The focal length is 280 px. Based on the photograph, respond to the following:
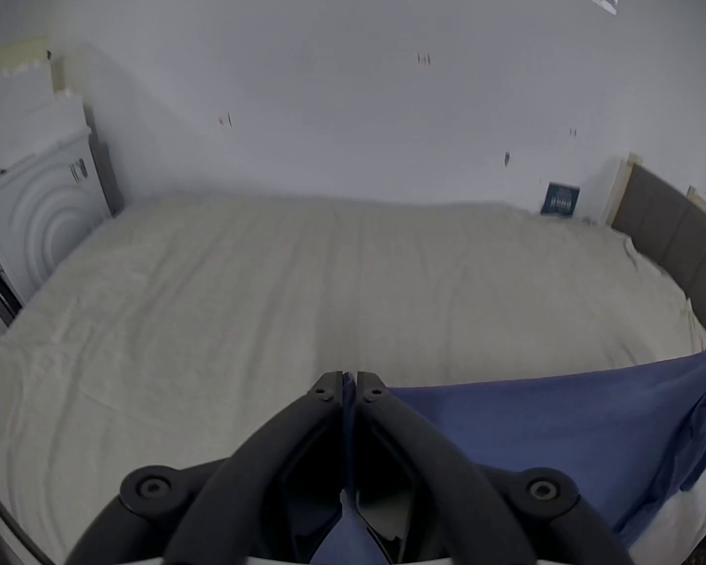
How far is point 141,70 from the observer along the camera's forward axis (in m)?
0.60

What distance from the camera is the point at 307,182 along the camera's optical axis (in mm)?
916

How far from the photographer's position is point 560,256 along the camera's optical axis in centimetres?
66.8

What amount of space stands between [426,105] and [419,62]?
5.54 inches

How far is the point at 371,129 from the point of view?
2.583 feet

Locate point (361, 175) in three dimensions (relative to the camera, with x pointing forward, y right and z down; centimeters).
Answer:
(89.1, 2.9, -36.0)

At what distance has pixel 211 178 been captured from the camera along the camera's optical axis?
0.91 meters

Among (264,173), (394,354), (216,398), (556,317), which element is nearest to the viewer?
(216,398)

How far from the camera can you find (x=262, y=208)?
80.8 centimetres

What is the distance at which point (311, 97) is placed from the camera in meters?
0.72

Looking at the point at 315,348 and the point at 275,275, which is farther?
the point at 275,275

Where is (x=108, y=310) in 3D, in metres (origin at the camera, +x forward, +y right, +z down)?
(0.455, -0.533, 0.077)

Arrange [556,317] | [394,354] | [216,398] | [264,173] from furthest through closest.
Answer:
[264,173] → [556,317] → [394,354] → [216,398]

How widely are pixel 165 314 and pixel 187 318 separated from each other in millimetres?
56

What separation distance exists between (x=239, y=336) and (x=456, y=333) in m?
0.38

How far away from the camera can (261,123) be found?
77.8 cm

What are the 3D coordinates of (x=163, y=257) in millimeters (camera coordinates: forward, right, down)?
(603, -485, -52)

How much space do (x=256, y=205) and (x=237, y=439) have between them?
69.4 cm

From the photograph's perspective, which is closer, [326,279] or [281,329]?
[281,329]

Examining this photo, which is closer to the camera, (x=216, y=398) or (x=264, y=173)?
(x=216, y=398)

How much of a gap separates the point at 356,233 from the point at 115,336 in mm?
619

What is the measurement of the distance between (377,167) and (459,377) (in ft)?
2.33

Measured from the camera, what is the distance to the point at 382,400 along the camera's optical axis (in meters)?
0.09
